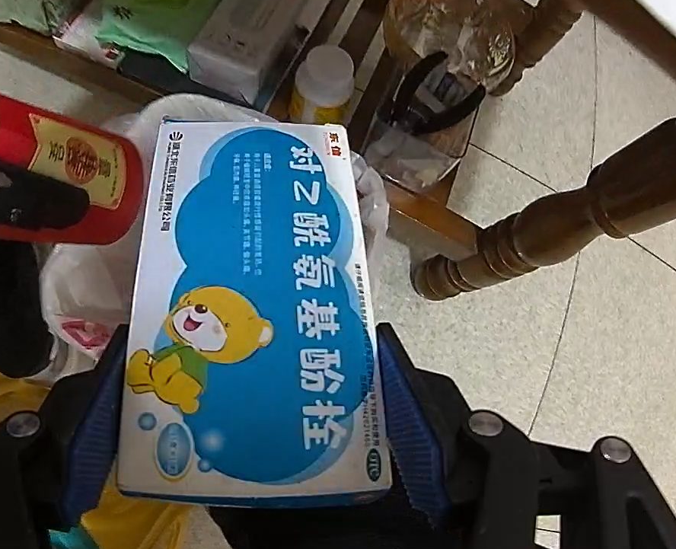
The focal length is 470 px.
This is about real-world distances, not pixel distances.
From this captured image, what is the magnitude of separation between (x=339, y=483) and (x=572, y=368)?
66.5 centimetres

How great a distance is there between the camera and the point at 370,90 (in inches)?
17.49

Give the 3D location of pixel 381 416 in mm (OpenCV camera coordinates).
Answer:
(11, 32, 104)

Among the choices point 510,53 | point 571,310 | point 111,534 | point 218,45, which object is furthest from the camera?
point 571,310

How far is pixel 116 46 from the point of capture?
0.374m

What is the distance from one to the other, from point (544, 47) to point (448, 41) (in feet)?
0.601

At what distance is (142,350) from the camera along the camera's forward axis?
0.099 meters

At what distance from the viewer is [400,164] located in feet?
1.295

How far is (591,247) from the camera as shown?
68.5cm

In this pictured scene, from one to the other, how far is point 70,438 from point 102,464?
1.4cm

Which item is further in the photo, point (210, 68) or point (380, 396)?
point (210, 68)

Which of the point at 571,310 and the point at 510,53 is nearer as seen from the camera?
the point at 510,53

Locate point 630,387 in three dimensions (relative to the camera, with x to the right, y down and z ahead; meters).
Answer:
(0.504, 0.202, 0.670)

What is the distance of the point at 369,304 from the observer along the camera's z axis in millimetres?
117

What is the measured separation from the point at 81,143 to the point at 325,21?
0.390 metres

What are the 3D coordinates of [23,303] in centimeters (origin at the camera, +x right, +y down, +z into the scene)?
(-27.0, 3.3, 34.3)

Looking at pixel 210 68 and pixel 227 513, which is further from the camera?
pixel 227 513

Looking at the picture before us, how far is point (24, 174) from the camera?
115 millimetres

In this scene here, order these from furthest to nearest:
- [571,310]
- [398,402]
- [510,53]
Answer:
[571,310] → [510,53] → [398,402]

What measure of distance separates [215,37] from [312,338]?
33.2cm

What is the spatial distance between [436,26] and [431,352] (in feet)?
1.303

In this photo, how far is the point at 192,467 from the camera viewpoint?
0.091 metres

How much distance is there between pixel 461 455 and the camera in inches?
3.16
